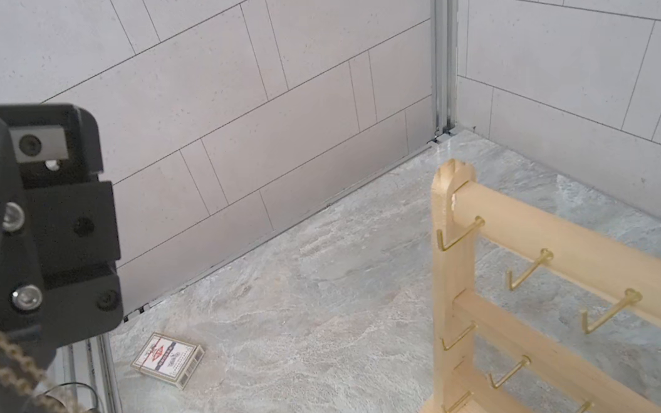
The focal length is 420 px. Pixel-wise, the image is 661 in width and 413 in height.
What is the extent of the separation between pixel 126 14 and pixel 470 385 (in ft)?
1.909

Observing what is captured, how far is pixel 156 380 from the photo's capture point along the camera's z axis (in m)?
0.545

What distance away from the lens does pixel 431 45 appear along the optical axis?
821mm

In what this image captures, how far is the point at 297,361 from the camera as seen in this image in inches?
20.62

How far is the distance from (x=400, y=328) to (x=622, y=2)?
0.428 metres

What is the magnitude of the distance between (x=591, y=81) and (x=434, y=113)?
296 mm

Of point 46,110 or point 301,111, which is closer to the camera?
point 46,110

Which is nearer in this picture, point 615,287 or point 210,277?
point 615,287

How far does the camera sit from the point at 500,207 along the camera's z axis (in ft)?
0.830

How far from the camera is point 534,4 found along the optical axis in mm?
664

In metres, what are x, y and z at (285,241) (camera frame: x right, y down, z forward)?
(-0.080, 0.060, 0.710)

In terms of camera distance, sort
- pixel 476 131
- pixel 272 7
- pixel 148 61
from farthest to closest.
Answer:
pixel 476 131
pixel 272 7
pixel 148 61

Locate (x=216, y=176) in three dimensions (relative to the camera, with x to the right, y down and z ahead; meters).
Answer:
(-0.198, -0.043, 0.718)

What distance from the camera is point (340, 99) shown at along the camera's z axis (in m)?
0.776

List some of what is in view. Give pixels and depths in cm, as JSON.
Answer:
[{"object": "stand", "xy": [609, 381], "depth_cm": 25.7}]

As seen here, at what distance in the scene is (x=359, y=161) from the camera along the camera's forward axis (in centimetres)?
85.2

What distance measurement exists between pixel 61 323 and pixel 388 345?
44.5 cm

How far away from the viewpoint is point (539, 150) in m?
0.743
